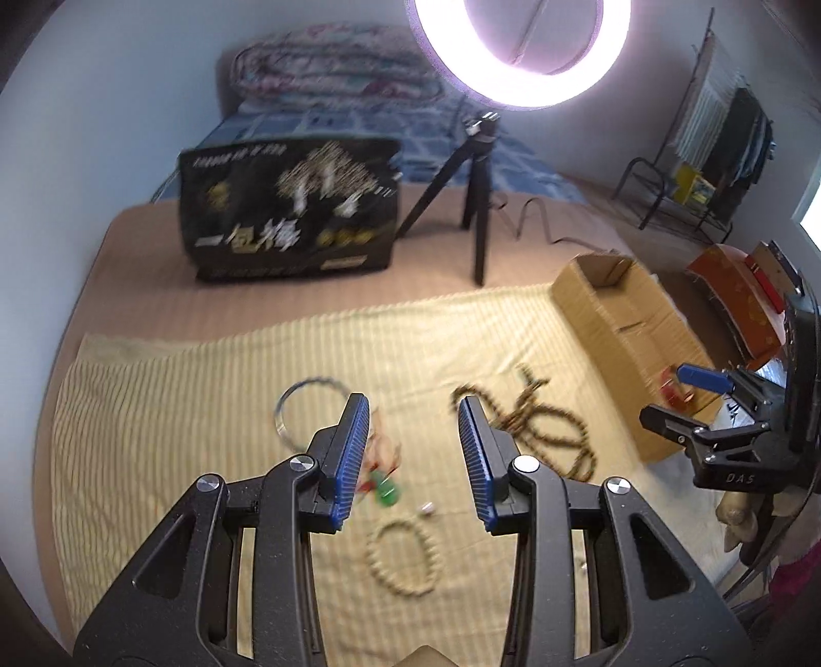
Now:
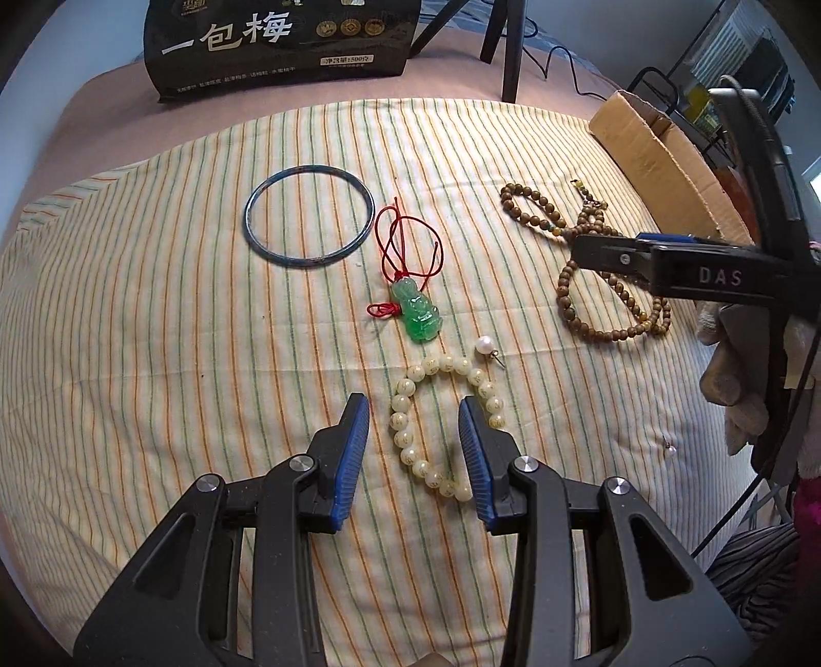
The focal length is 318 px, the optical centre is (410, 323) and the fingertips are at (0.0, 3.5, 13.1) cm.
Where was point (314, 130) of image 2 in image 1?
[320, 343]
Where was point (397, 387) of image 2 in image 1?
[369, 531]
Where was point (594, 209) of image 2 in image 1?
[533, 390]
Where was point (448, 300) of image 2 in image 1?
[404, 480]
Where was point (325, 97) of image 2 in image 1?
[328, 301]
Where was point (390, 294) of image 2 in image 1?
[369, 477]
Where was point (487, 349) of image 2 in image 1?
[428, 510]
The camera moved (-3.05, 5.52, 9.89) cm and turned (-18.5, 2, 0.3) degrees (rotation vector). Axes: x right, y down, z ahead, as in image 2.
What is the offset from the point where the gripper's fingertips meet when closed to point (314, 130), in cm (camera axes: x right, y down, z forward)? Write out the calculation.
Same point in image 1: (320, 343)
Lens distortion: too large to triangulate
Depth by eye: about 17.5 cm
Right of the camera: about -6.4 cm
Down from the camera: about -12.8 cm
From the fingertips = (right, down, depth) - fingertips = (-6.4, -12.8, 17.5) - (0.0, 3.5, 13.1) = (-6.4, -16.3, 4.4) cm
Between the fingers? no
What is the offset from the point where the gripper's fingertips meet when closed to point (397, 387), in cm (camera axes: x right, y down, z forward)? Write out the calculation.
Same point in image 1: (369, 531)
Lens distortion: too large to triangulate
Depth by eye: about 13.2 cm
Right of the camera = (x - centre x) * depth / focal length = (397 - 410) * 13.2 / 318 = -0.5 cm
Down from the camera = (y - centre y) * depth / focal length = (387 - 323) * 13.2 / 318 = 2.7 cm
From the fingertips = (right, down, depth) - fingertips = (-0.5, 2.7, 13.2) - (0.0, 3.5, 13.1) = (-0.5, -0.8, 0.1) cm
Between the fingers? yes
